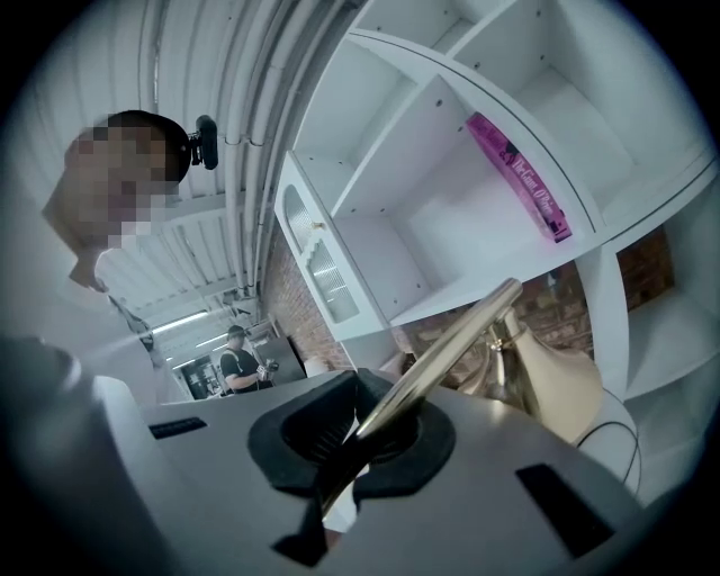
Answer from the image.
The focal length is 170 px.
The depth of the surface at (339, 325) is 57.4 centimeters.
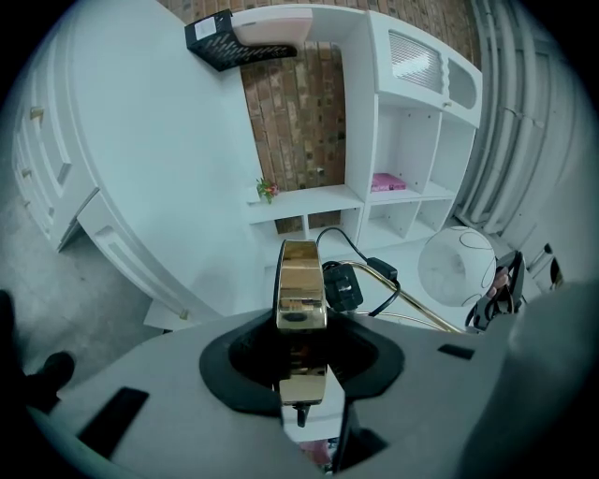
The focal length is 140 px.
The depth of the surface at (228, 266) is 37.2 centimeters.
